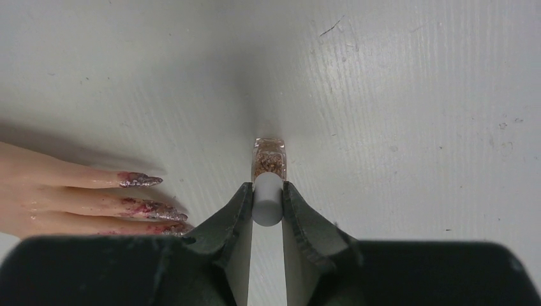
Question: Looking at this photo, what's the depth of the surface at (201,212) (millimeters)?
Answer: 220 millimeters

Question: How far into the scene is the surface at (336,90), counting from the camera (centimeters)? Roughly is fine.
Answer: 18 centimeters

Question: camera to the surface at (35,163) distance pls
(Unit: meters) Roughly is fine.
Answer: 0.17 meters

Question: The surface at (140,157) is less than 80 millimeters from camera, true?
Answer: no

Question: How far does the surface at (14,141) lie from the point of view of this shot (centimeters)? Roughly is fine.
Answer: 20 centimeters

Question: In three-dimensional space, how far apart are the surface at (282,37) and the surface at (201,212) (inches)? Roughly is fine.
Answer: 6 inches

